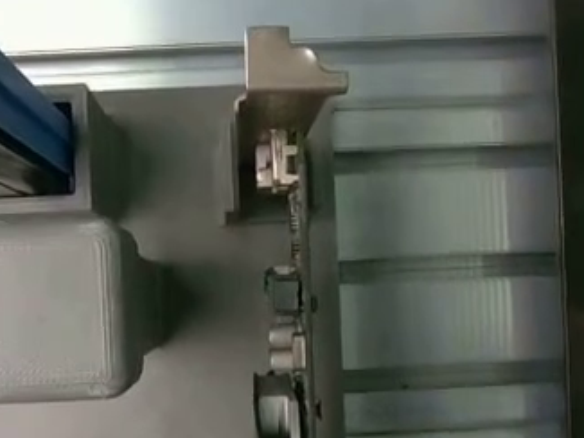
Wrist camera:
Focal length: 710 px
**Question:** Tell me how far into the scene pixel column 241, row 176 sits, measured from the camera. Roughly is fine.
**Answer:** approx. 0.22 m

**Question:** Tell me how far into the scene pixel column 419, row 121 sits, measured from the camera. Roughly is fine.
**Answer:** approx. 0.26 m

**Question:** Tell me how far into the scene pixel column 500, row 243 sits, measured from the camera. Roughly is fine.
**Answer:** approx. 0.26 m

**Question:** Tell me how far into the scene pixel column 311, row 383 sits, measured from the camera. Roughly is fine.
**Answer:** approx. 0.17 m

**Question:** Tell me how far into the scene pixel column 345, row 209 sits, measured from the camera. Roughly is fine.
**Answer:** approx. 0.26 m

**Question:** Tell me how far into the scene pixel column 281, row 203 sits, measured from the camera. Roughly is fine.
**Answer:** approx. 0.23 m

